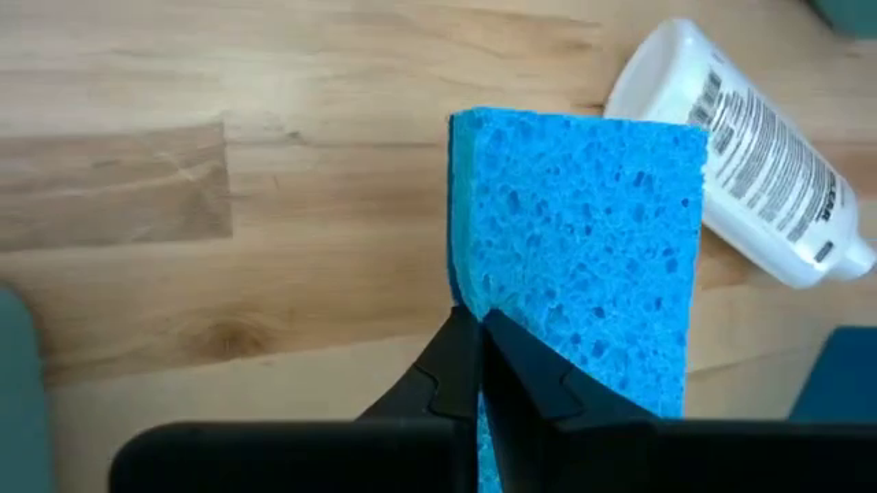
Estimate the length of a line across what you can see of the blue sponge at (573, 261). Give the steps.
Actual size ≈ 6.2 cm
Endpoints: (449, 250), (694, 272)
Size in the image = √((694 − 449)² + (272 − 250)²) = 246 px
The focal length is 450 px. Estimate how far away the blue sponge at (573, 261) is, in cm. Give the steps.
Distance = focal length × actual size ÷ size in the image = 450 × 6.2 ÷ 246 = 11.3 cm
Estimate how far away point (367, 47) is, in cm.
16.7
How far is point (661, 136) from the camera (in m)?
0.11
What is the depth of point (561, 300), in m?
0.10
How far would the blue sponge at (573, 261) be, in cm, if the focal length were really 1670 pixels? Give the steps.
Distance = focal length × actual size ÷ size in the image = 1670 × 6.2 ÷ 246 = 42.1 cm
